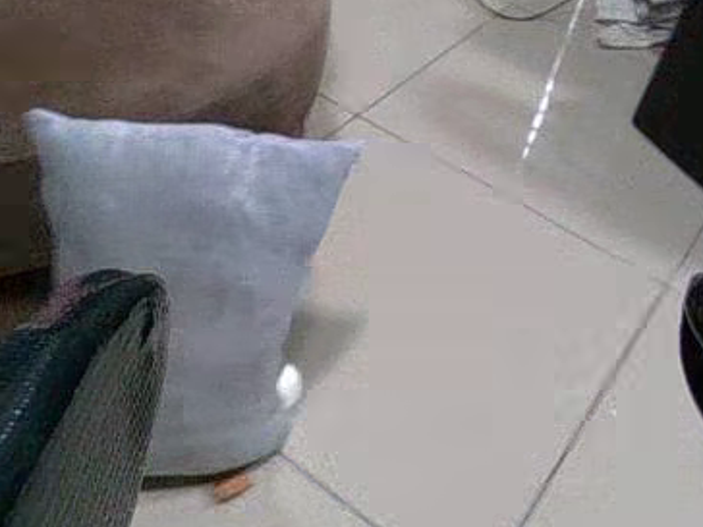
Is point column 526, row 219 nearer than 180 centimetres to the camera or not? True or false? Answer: True
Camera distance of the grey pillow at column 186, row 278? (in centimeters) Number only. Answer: 66.0
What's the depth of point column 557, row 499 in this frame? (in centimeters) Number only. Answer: 87.1
